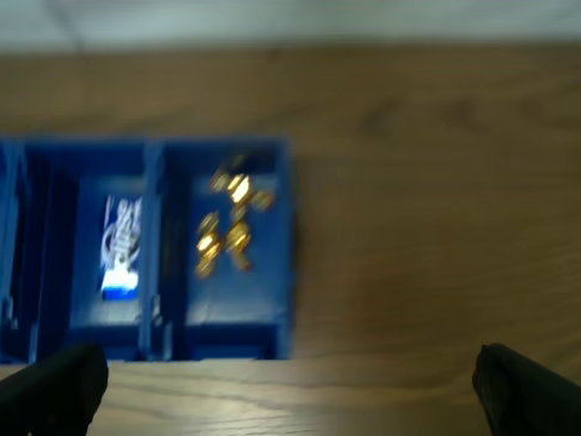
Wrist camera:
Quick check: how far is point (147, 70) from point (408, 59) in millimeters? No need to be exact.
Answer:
262 millimeters
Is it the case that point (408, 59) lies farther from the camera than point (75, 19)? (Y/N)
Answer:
Y
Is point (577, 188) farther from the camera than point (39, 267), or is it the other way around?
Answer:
Point (577, 188)
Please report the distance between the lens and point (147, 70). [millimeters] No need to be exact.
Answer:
388 millimeters
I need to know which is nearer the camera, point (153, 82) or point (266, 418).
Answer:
Point (266, 418)
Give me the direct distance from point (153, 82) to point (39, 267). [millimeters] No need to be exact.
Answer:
197 millimeters
